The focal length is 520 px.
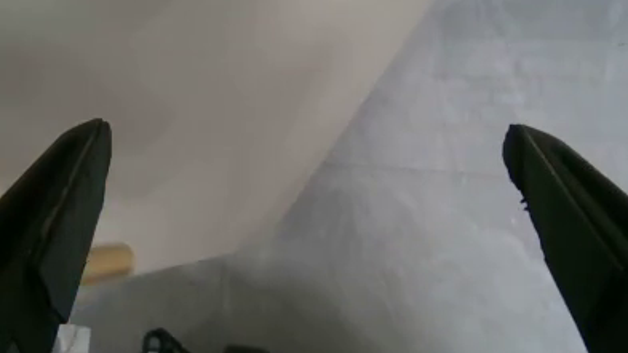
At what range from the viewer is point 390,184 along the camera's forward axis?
2.437 feet

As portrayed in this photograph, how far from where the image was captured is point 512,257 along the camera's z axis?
27.88 inches

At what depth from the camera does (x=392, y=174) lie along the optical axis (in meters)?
0.74

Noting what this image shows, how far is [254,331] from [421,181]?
316 mm

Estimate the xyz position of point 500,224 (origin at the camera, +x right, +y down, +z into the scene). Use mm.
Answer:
(245, 63, 716)

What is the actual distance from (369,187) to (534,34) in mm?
306

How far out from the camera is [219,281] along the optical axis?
30.13 inches

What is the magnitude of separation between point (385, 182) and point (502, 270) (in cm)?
18.8

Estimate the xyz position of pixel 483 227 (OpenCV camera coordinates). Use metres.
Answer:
(0.223, 0.067, 0.719)

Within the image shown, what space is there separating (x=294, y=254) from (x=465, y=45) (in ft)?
1.25

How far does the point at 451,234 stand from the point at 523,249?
0.09 meters

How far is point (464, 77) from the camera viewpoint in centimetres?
73.9

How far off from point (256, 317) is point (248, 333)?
0.03 m

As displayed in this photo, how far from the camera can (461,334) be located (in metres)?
0.71

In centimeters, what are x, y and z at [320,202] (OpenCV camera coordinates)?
(0.7, 3.6, 75.3)

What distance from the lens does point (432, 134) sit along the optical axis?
2.438ft

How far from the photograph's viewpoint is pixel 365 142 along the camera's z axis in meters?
0.75

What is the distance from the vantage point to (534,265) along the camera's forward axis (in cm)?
70.6
